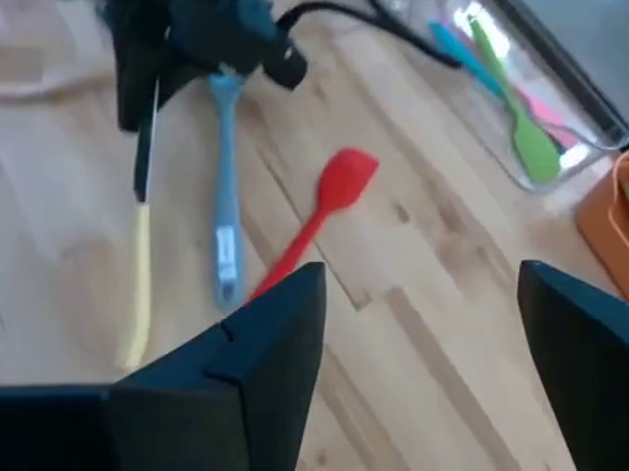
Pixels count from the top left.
- If the robot grabbed the red spatula at [350, 170] when it meant to grab the pale yellow handle at [138, 331], did it err to the right or left?
- right
- From the camera's view, does putting your hand on the left side of the pale yellow handle at [138, 331] and pushing move the pale yellow handle at [138, 331] toward the red spatula at [350, 170]?
- yes
